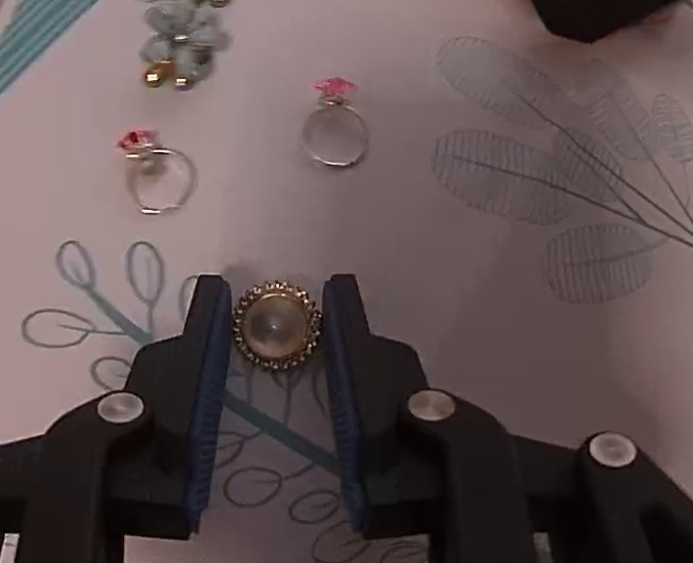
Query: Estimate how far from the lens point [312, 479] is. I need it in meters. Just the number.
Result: 0.126
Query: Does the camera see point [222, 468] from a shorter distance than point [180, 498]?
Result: no
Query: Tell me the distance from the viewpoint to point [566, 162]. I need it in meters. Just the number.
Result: 0.154
